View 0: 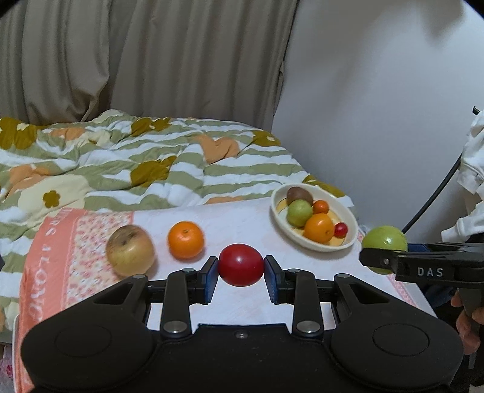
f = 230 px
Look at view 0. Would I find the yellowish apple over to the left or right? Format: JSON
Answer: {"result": "left"}
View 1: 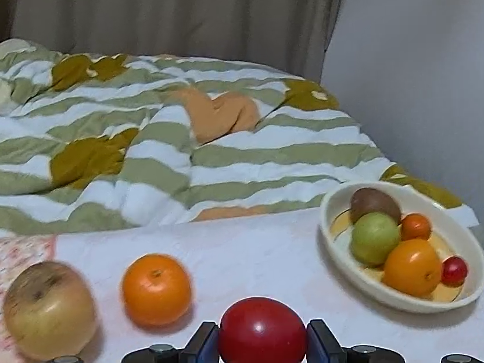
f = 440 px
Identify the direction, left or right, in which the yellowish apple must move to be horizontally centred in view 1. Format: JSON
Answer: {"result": "right"}
